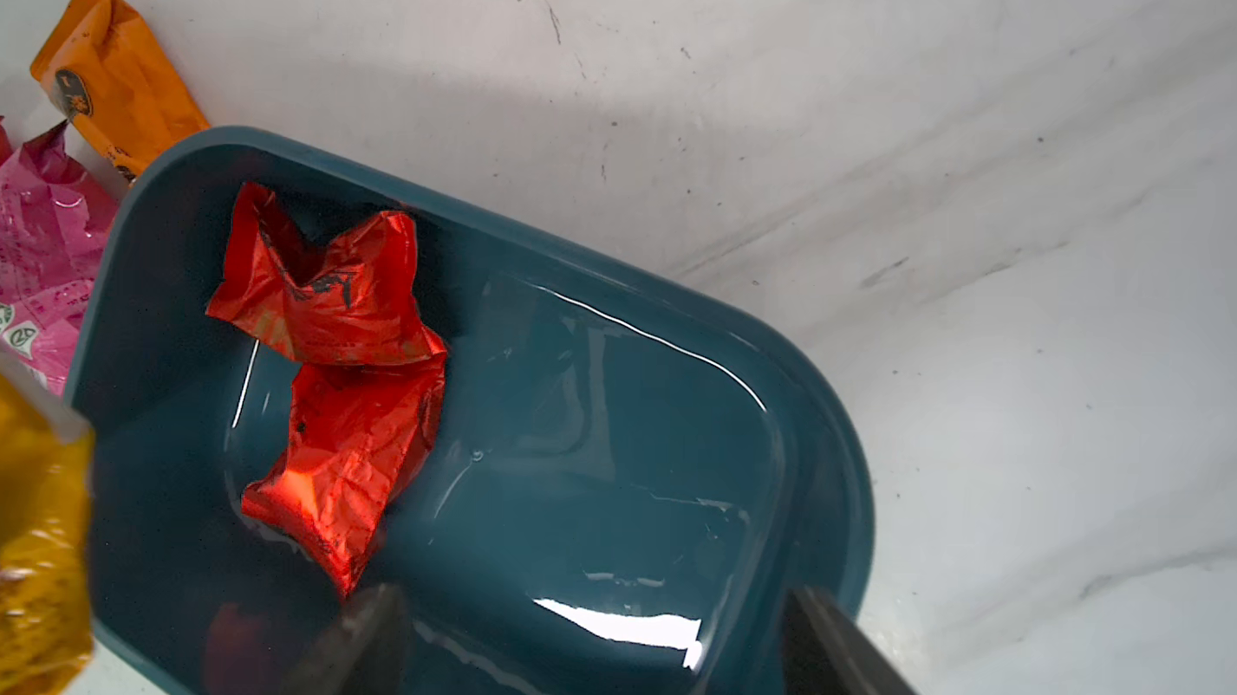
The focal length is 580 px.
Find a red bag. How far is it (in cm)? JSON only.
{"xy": [363, 413], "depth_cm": 20.5}
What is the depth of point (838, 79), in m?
0.196
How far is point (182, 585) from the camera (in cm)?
21.1
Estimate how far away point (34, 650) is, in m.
0.125
